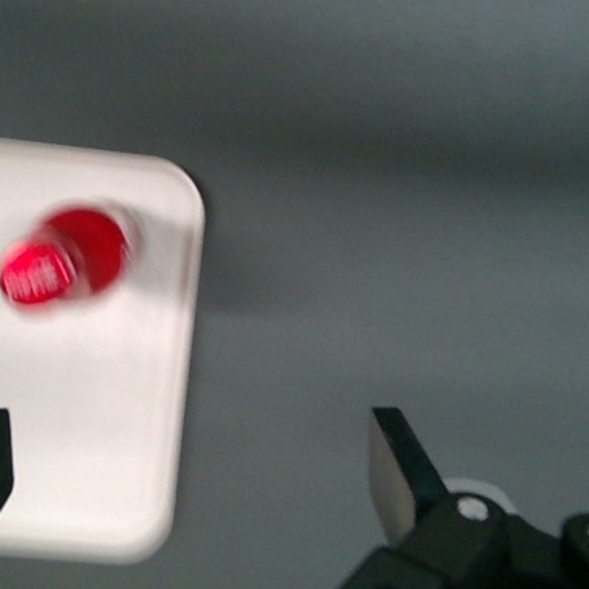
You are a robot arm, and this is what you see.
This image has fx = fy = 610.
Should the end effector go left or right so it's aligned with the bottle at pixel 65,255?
Left
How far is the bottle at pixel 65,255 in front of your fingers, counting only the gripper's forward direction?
15.0 centimeters
